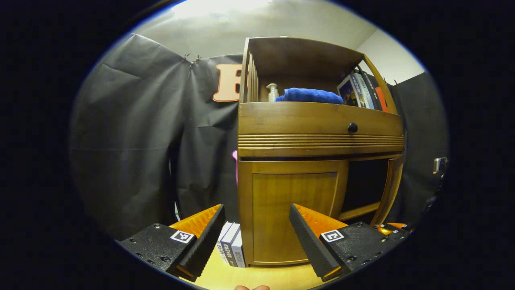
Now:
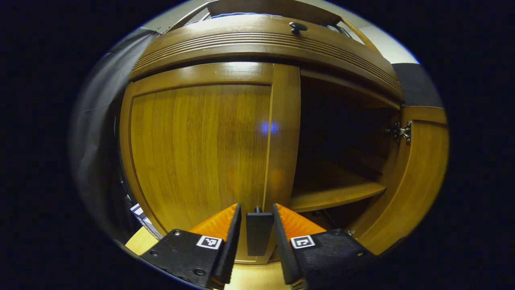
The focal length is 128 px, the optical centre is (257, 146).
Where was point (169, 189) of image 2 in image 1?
[277, 224]
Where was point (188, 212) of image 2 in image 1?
[284, 235]
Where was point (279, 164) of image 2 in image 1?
[339, 203]
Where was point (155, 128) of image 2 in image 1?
[275, 193]
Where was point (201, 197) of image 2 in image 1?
hidden
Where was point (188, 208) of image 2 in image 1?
[285, 233]
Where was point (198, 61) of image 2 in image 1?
[306, 158]
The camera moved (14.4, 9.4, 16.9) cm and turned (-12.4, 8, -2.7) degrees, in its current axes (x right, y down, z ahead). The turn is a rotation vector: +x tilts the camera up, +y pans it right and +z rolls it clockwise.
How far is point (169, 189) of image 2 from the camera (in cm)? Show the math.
Same point in image 1: (277, 224)
Lens distortion: too large to triangulate
Depth ≈ 16.6 cm
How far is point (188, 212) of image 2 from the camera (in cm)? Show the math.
Same point in image 1: (284, 235)
Lens distortion: too large to triangulate
Depth ≈ 17.5 cm
